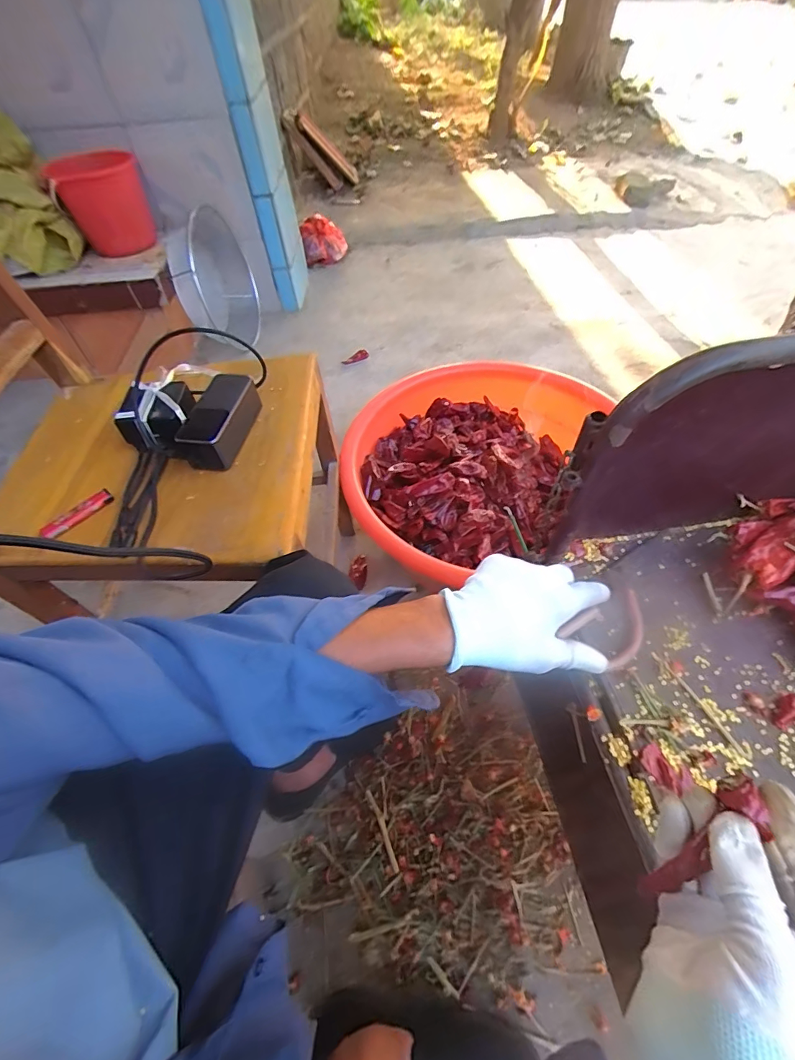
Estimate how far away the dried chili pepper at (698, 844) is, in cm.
23.3
